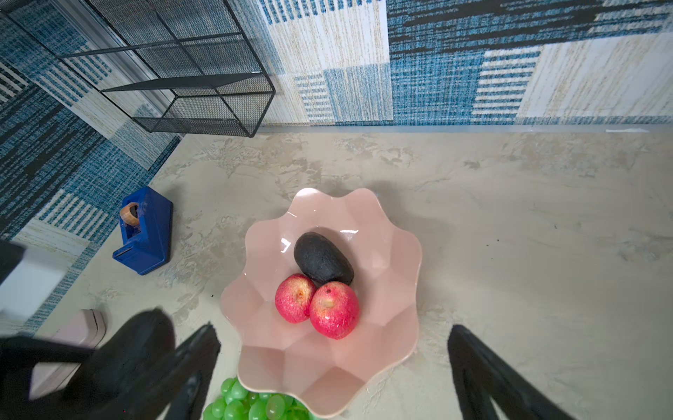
the fruit bowl at (300, 363) lateral side relative to the gripper	left
axial distance tip to the avocado at (326, 266)	178 mm
the red apple at (335, 305) along-axis offset from fingertips	132 mm
the red apple at (335, 305) lateral position vs fingertips	right 5 mm
gripper advance needed to reach the fruit bowl at (300, 363)	106 mm
lateral correction for the avocado at (326, 266)	left 6 mm
